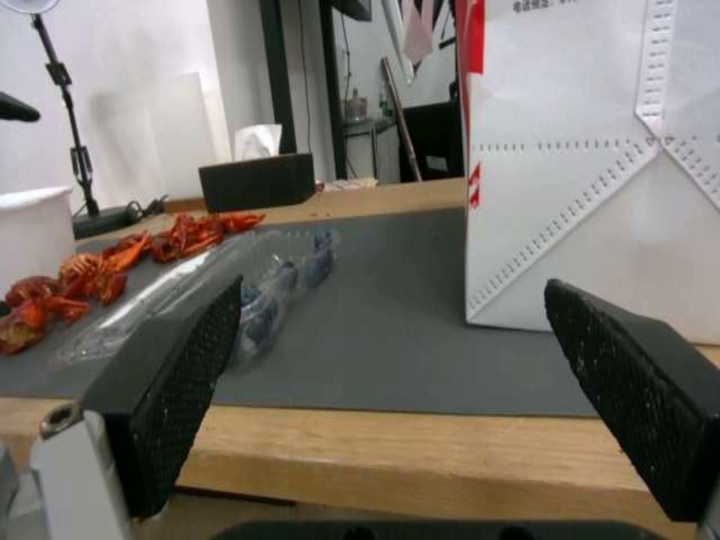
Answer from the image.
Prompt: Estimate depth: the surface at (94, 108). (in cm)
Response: Roughly 92.5 cm from the viewpoint.

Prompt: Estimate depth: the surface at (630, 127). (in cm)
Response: Roughly 19.5 cm from the viewpoint.

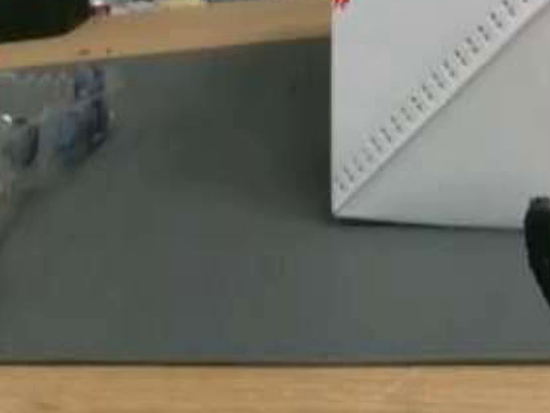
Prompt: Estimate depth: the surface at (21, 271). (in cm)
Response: Roughly 25.7 cm from the viewpoint.

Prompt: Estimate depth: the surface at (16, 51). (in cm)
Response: Roughly 66.6 cm from the viewpoint.

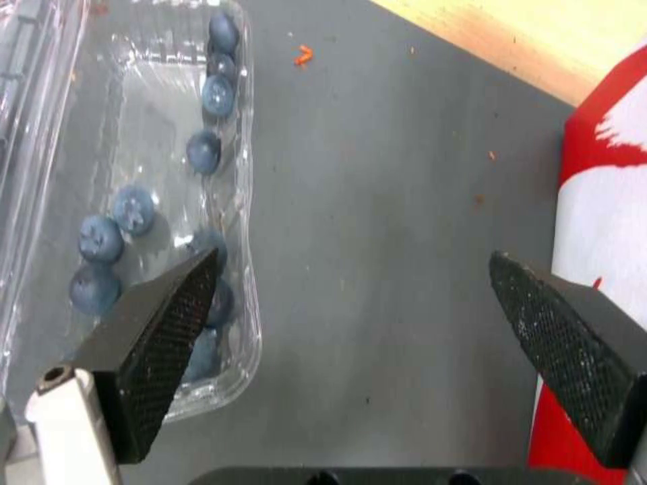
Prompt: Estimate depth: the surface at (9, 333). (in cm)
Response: Roughly 13.4 cm from the viewpoint.

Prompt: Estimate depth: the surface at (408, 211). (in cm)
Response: Roughly 22.4 cm from the viewpoint.

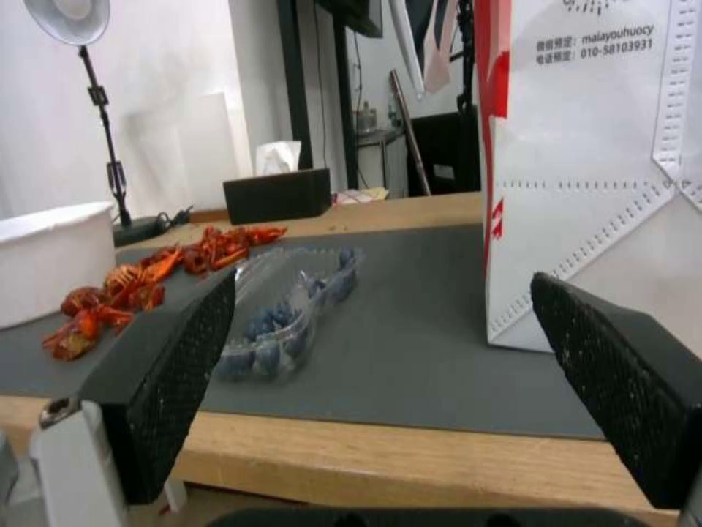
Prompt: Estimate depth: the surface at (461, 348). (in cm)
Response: Roughly 28.6 cm from the viewpoint.

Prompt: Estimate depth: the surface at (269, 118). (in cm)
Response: Roughly 100.1 cm from the viewpoint.

